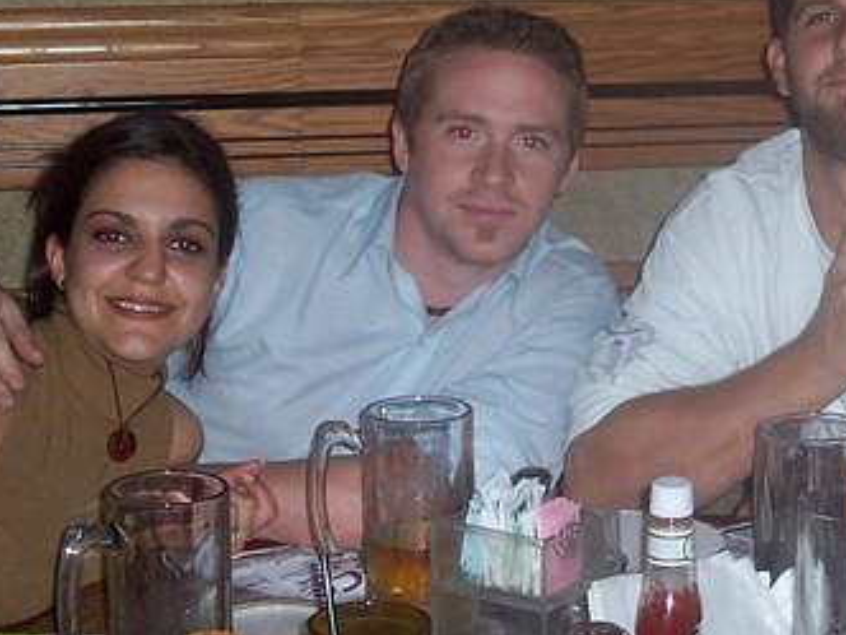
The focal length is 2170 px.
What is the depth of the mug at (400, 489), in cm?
183.2
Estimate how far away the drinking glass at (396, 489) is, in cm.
183.2
